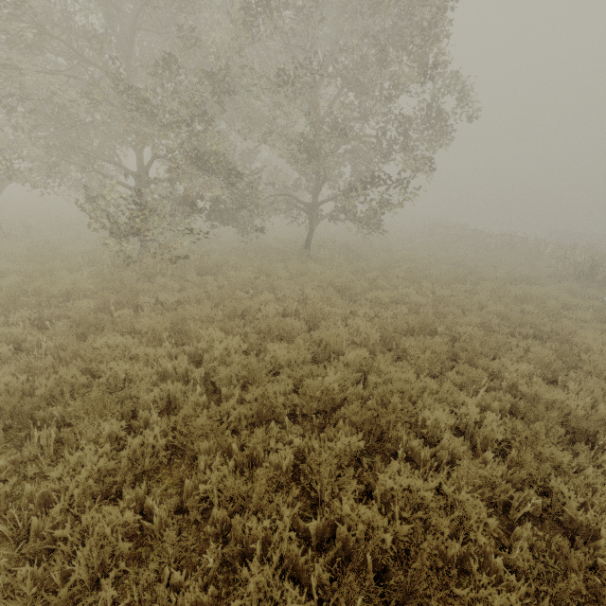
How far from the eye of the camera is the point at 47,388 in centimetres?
421

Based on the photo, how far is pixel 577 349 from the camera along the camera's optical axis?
700 centimetres

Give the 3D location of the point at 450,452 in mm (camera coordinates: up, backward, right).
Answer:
(-2051, -4168, 2025)

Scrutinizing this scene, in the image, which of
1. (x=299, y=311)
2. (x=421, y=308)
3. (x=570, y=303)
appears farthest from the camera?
(x=570, y=303)

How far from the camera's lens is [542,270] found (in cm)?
1820

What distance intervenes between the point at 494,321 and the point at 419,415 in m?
5.60

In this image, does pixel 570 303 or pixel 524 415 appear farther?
pixel 570 303

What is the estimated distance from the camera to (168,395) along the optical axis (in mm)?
5016

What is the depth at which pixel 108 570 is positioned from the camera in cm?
269

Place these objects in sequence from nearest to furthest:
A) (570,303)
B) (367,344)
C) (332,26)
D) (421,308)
(367,344), (421,308), (570,303), (332,26)

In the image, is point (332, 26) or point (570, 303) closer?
point (570, 303)

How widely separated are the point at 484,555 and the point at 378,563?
105 cm

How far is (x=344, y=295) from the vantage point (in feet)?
34.8

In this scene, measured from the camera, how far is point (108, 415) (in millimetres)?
3977

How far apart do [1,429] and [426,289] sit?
11654 millimetres

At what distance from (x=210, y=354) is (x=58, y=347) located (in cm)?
279

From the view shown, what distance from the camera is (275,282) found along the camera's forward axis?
9898 mm

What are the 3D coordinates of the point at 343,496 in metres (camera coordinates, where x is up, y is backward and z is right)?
(-1.94, -3.03, 0.40)

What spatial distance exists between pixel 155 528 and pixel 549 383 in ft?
25.3

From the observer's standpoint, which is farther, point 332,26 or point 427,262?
point 427,262

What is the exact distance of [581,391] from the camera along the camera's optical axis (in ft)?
18.6

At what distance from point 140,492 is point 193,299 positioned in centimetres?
546

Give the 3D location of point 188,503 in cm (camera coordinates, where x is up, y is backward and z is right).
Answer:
(-207, -314, -118)
